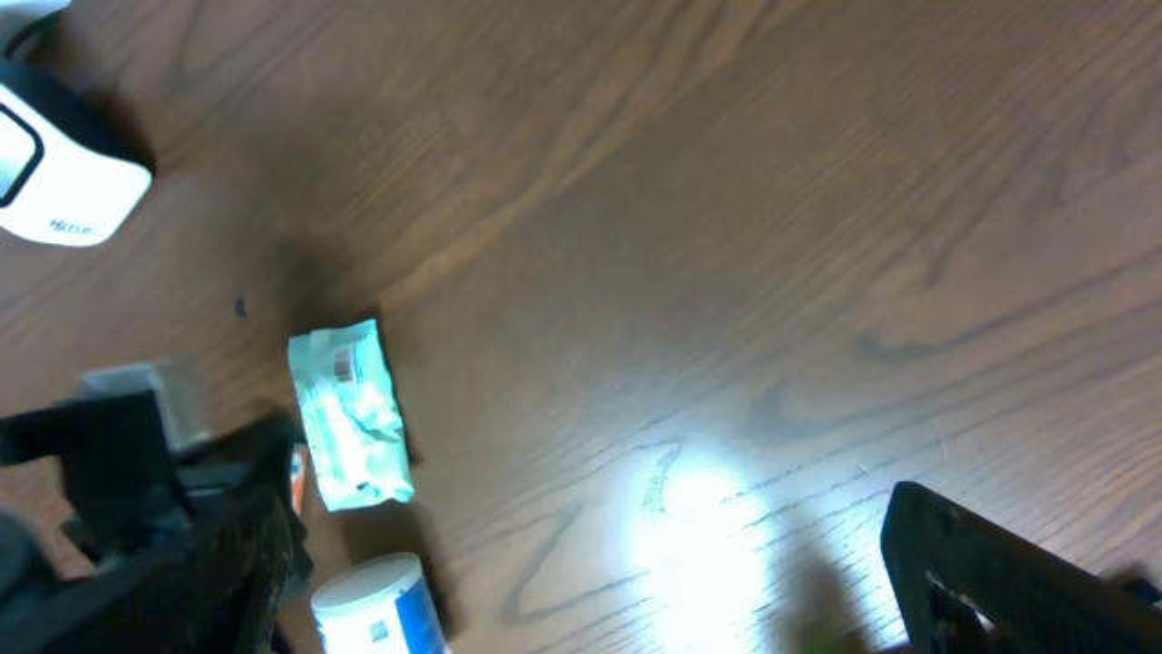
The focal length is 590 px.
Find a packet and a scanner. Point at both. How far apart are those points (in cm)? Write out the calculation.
Packet: pixel (349, 418), depth ~ 41.1 cm
Scanner: pixel (55, 175), depth ~ 39.7 cm
Gap across the image ~ 25.7 cm
Depth gap = 41.1 - 39.7 = 1.4 cm
Total distance = sqrt(gap across the image**2 + depth gap**2) = sqrt(25.7**2 + 1.4**2) = 25.7 cm
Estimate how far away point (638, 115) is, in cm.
36.5
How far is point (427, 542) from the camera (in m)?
0.439
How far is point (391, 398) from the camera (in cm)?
41.8
